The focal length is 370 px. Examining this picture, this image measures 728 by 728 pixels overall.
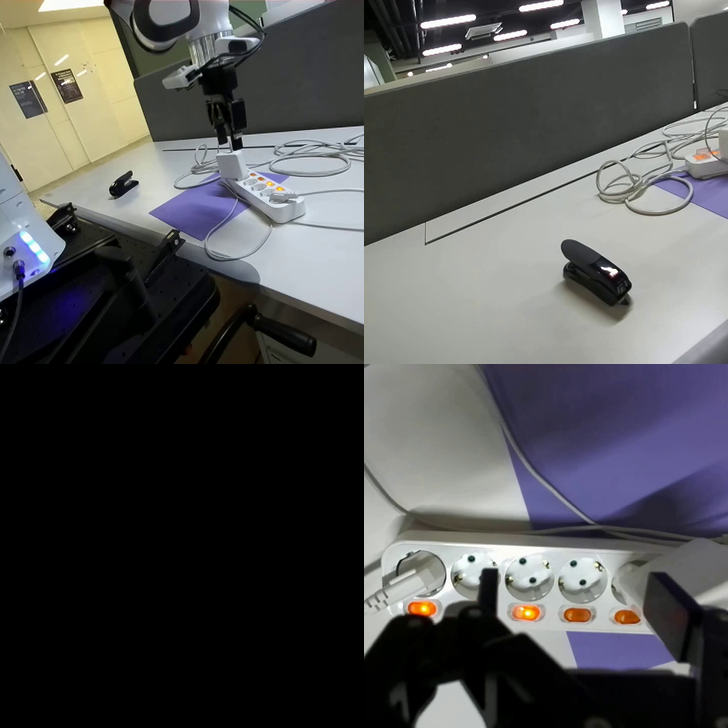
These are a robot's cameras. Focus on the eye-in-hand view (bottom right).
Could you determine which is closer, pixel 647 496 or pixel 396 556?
pixel 396 556

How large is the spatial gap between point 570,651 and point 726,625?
0.825 feet

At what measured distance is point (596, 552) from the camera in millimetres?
289

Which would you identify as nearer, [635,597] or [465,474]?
[635,597]

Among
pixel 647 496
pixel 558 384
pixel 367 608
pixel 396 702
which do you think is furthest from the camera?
pixel 647 496

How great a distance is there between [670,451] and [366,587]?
11.24 inches

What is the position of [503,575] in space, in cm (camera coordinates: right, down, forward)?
(-3.3, 2.3, 28.8)

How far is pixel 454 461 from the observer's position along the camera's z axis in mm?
297

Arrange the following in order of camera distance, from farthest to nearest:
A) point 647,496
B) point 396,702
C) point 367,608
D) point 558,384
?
point 647,496, point 558,384, point 367,608, point 396,702

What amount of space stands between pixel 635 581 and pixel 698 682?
0.189 meters

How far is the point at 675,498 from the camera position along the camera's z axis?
32.7 centimetres

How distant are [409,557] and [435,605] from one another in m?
0.045

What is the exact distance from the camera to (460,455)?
11.67 inches

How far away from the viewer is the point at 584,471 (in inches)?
12.23

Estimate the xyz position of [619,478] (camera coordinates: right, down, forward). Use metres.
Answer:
(0.060, -0.056, 0.316)

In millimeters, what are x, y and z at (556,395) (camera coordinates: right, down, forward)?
(8, -118, 292)

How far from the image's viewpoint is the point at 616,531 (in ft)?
1.059

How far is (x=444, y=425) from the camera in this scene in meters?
0.289

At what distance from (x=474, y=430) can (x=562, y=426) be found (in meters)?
0.069

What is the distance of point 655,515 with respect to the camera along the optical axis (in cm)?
32.9

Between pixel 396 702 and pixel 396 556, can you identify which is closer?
pixel 396 702

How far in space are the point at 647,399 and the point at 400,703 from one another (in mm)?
289

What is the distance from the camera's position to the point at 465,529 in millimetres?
313
